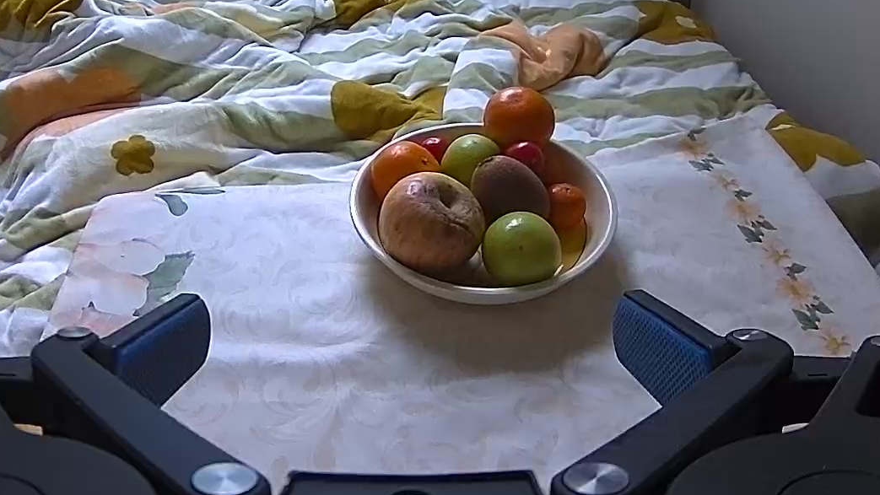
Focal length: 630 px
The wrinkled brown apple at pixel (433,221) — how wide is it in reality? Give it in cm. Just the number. 6.9
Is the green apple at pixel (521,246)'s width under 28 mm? Nope
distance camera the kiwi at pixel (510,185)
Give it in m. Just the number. 0.438
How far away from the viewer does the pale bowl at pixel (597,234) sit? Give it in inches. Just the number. 17.4
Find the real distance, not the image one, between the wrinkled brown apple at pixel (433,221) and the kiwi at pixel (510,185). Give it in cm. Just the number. 7.5
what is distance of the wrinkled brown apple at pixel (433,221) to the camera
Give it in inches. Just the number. 15.5
